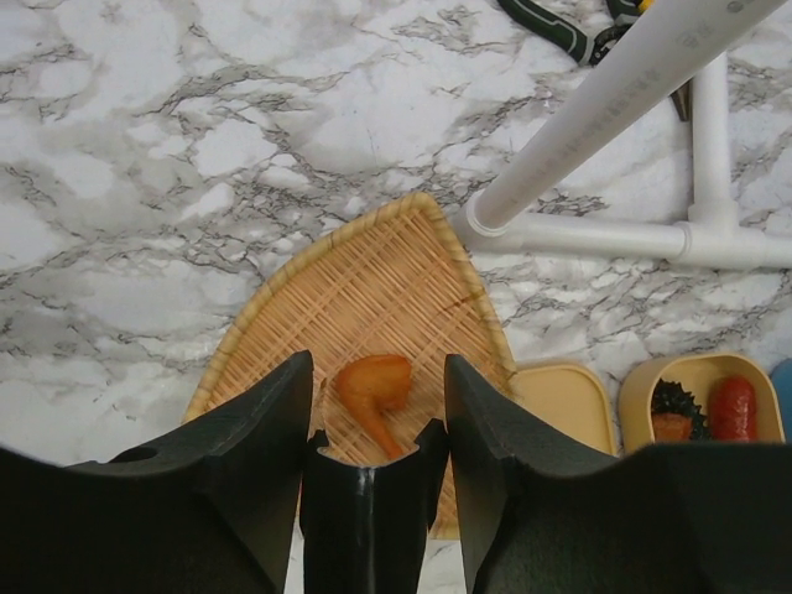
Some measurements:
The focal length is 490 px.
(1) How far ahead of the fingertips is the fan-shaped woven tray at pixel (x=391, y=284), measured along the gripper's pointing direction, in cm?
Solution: 14.9 cm in the pointing direction.
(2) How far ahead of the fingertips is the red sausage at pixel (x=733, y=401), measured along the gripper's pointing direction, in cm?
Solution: 8.9 cm in the pointing direction.
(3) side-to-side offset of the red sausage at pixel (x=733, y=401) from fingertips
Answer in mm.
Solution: It's 251 mm right.
